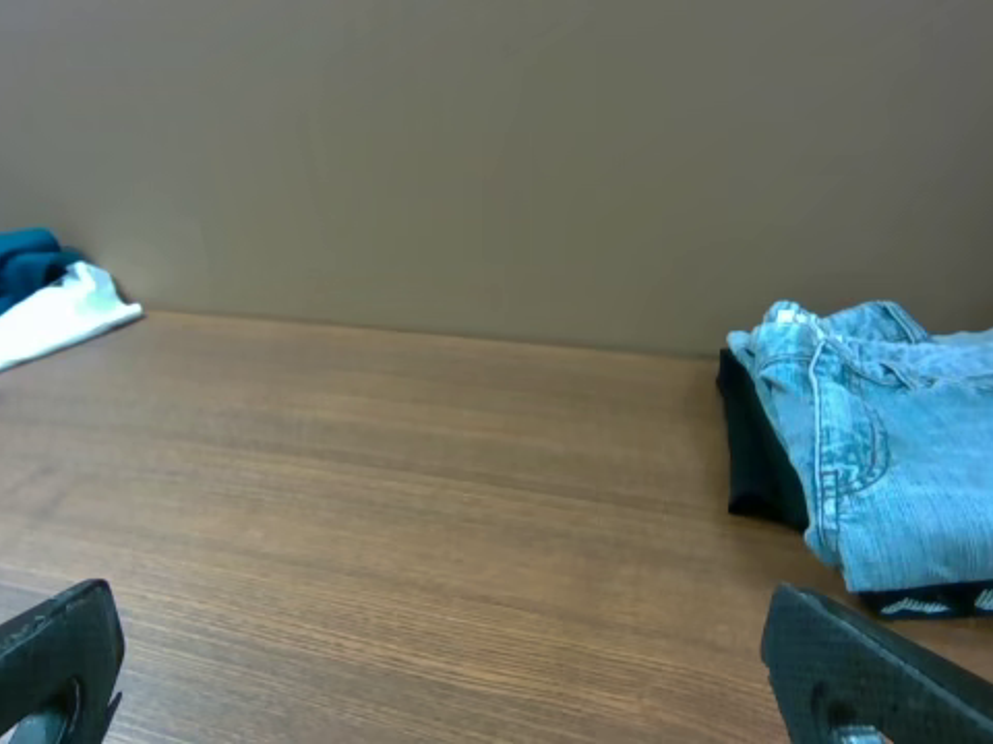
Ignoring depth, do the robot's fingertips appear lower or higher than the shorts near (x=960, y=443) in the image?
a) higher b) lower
b
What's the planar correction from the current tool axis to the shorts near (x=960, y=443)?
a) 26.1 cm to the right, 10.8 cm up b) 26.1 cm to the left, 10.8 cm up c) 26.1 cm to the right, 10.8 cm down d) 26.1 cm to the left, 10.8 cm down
c
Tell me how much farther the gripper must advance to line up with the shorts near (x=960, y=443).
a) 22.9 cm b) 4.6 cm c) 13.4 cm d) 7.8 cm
a
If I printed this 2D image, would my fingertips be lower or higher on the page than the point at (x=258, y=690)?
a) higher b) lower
a
